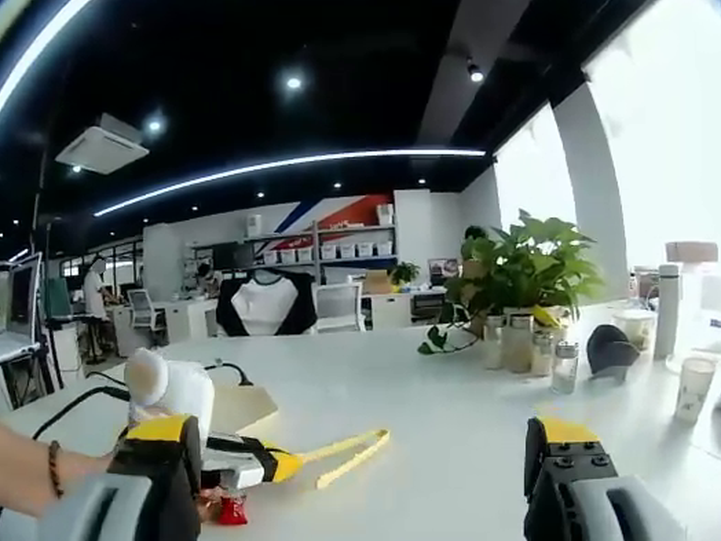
Checking pixel (196, 358) against pixel (359, 320), the one with less depth is pixel (196, 358).
From where the picture was taken, pixel (522, 160) is about 301 cm away.
Pixel (319, 119) lies at a distance from pixel (366, 401) of about 348 cm.
Taking depth into account, pixel (557, 102) and pixel (549, 187) are 95 cm apart.
The vector from pixel (522, 160) to pixel (359, 320) has a length of 277 cm.
